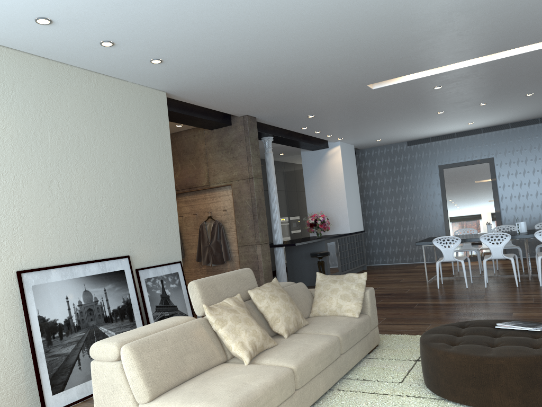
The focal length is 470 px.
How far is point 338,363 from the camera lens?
143 inches

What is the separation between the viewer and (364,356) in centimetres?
426

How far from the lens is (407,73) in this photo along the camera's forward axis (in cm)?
589

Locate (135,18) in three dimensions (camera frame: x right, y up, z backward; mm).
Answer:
(-1053, 1436, -3655)

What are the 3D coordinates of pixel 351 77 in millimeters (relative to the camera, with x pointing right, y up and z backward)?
(986, 1553, -5773)

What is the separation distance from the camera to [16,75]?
13.0 feet

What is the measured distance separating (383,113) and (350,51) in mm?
3400

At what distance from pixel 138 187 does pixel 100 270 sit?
101 centimetres

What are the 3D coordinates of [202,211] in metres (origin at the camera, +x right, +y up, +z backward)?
(-1.13, -0.13, -7.71)

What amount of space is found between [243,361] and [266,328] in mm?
556

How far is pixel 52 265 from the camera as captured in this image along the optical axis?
4055mm

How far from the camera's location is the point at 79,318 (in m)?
4.11

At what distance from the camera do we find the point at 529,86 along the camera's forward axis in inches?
285

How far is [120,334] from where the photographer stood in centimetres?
299

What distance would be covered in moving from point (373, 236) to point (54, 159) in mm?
9142

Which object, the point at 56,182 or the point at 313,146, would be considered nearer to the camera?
the point at 56,182

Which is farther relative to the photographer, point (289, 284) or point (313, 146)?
point (313, 146)

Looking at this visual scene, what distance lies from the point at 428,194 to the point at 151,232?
8062mm

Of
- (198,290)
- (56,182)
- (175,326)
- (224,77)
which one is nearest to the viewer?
(175,326)

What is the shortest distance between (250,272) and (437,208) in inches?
328

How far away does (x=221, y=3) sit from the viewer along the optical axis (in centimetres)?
355

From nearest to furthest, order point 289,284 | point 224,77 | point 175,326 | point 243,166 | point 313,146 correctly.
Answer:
1. point 175,326
2. point 289,284
3. point 224,77
4. point 243,166
5. point 313,146

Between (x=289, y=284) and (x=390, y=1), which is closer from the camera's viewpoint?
(x=390, y=1)
